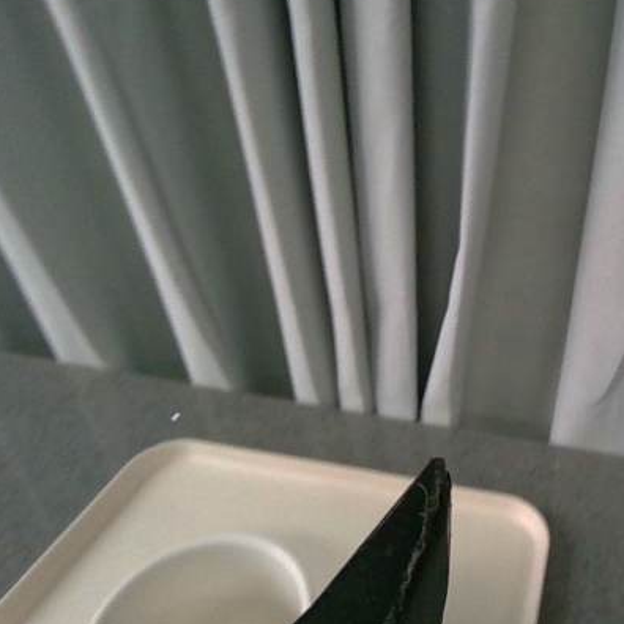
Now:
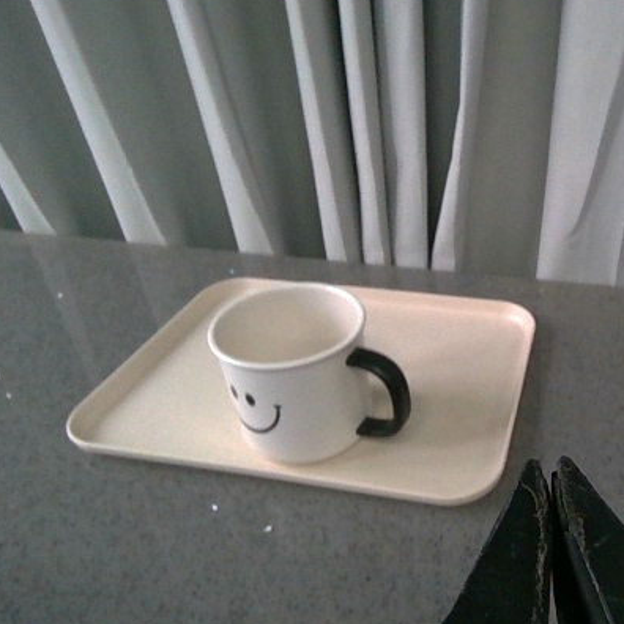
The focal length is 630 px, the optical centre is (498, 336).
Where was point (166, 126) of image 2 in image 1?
[101, 237]
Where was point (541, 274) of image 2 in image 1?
[556, 439]
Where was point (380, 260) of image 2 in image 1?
[359, 408]
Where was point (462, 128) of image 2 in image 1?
[462, 276]
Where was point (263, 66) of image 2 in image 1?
[216, 178]
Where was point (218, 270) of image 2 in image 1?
[159, 413]
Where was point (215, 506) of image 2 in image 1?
out of view
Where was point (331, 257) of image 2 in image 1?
[300, 399]
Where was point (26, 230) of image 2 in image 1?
out of view
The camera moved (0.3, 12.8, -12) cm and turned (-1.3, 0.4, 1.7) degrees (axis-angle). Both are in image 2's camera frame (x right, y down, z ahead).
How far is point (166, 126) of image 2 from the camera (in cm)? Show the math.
In image 1: (101, 237)
Lens distortion: small
With the camera's turn undone = (101, 237) rotated by (1.3, -0.4, -1.7) degrees = (90, 234)
Disparity in y = 234 − 126 = 108 px
Pixels from centre = 234 − 336 = -102 px
Depth = (focal length × move down − pixels from centre × move ahead) ÷ disparity = (630 × 12.8 − (-102) × (-12)) ÷ 108 = (8064 − 1224) ÷ 108 = 6840 ÷ 108 = 63.3 cm
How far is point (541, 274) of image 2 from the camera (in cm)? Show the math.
In image 1: (556, 439)
Lens distortion: small
With the camera's turn undone = (556, 439) rotated by (1.3, -0.4, -1.7) degrees = (554, 423)
Disparity in y = 423 − 274 = 149 px
Pixels from centre = 423 − 336 = 87 px
Depth = (focal length × move down − pixels from centre × move ahead) ÷ disparity = (630 × 12.8 − 87 × (-12)) ÷ 149 = (8064 − (-1044)) ÷ 149 = 9108 ÷ 149 = 61.1 cm
